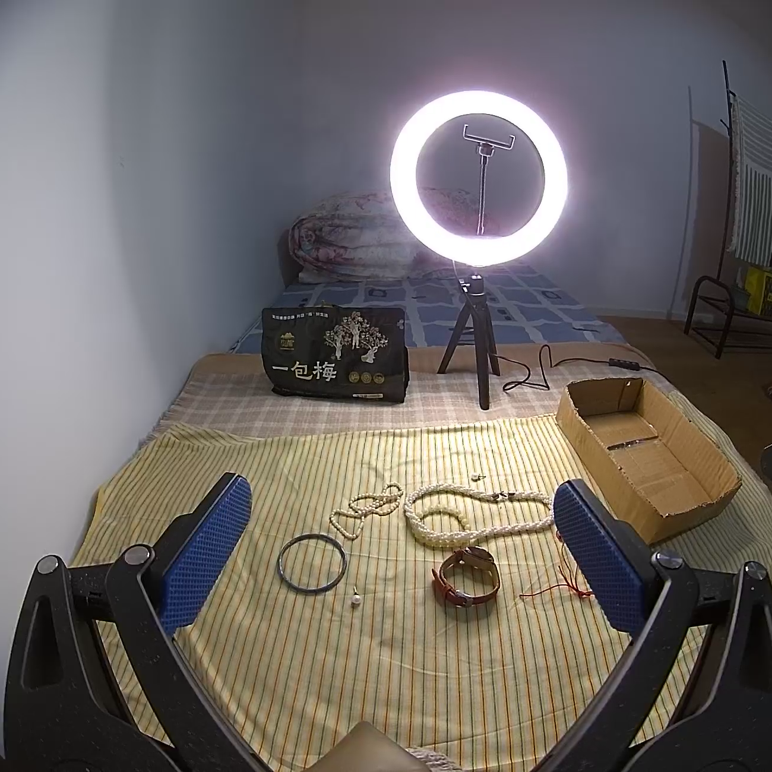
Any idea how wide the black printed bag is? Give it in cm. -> About 14.3cm across.
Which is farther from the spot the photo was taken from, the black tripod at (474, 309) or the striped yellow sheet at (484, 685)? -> The black tripod sits farther back.
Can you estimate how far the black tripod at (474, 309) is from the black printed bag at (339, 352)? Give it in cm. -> About 21.9cm.
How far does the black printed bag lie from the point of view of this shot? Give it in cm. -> Close to 56.2cm.
